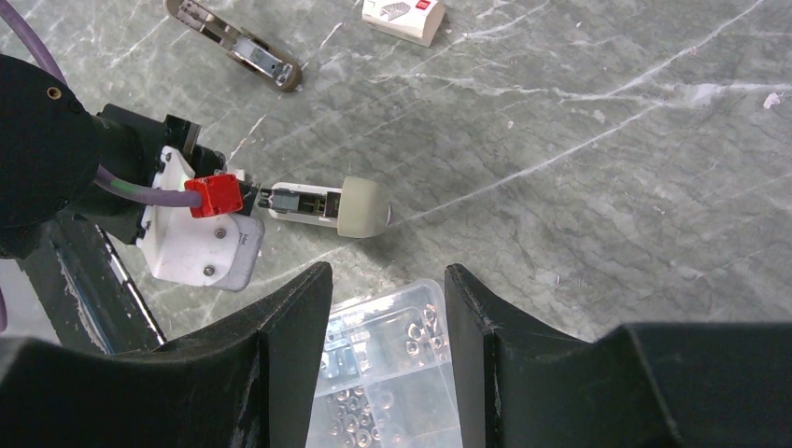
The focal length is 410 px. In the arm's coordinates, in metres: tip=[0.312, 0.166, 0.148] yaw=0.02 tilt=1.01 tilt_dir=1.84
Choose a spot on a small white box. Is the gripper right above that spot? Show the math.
Small white box: at (408, 19)
Spot straight below the gripper: (470, 265)
Gap right in the picture: about -0.035 m
Gap up in the picture: about 0.171 m
Picture right, in the arm's axes = (cos(yaw), sin(yaw)) = (cos(0.02), sin(0.02)) = (1.000, 0.020)
Picture up, in the arm's axes = (-sin(yaw), cos(yaw)) = (-0.020, 1.000)
Move = gap right * picture right + gap up * picture up = -0.035 * (1.000, 0.020) + 0.171 * (-0.020, 1.000) = (-0.038, 0.170) m
New position = tip + move = (0.312, 0.166) + (-0.038, 0.170) = (0.274, 0.336) m
Length of the move = sqrt((-0.038)^2 + 0.170^2) = 0.174 m
Lined up (within 0.02 m)? 0.174 >= 0.02, so no
